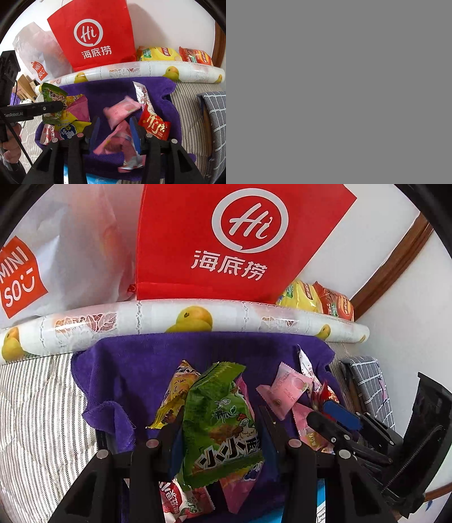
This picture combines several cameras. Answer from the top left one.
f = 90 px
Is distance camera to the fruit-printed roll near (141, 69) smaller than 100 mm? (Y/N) N.
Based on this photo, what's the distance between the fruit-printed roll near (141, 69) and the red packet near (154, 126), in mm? 134 mm.
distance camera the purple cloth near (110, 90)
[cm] 22.6 cm.
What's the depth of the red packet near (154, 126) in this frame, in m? 0.116 m.
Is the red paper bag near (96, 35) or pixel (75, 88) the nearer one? The red paper bag near (96, 35).
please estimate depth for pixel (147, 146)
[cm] 6.3 cm.
